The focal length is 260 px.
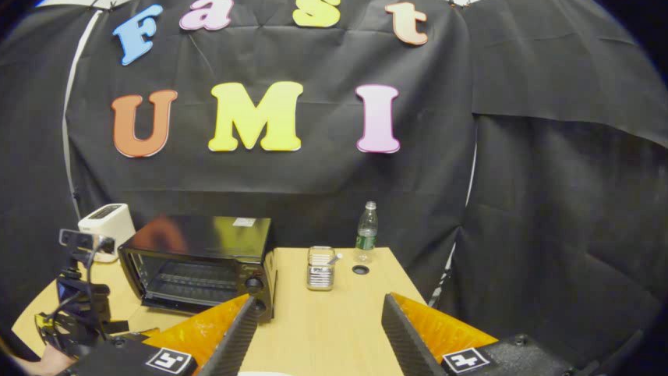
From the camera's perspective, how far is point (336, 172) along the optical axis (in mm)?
963

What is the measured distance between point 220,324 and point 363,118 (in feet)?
3.13

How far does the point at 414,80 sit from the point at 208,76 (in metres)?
0.84

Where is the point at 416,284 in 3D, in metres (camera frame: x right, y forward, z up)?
(0.427, 1.131, -0.543)

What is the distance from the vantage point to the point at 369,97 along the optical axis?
93.9 centimetres

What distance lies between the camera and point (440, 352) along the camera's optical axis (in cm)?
7.5

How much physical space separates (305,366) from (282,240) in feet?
2.14

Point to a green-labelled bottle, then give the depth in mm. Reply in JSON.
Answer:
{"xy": [368, 230], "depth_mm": 772}

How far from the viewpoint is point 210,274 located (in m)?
0.56

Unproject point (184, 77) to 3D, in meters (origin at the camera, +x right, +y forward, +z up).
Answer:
(-0.584, 0.778, 0.517)

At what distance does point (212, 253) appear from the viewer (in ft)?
1.43

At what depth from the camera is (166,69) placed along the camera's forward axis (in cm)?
74.1

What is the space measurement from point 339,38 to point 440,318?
1.12 m

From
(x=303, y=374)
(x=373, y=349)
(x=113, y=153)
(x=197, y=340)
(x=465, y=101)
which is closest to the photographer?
(x=197, y=340)

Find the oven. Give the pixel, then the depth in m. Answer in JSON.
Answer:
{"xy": [198, 260], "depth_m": 0.412}

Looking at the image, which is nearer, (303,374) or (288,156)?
(303,374)

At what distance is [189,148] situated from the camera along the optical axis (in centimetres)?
84.2

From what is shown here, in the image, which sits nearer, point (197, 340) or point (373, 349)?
point (197, 340)

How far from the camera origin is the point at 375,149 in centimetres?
96.8

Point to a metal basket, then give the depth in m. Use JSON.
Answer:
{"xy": [321, 267], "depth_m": 0.650}
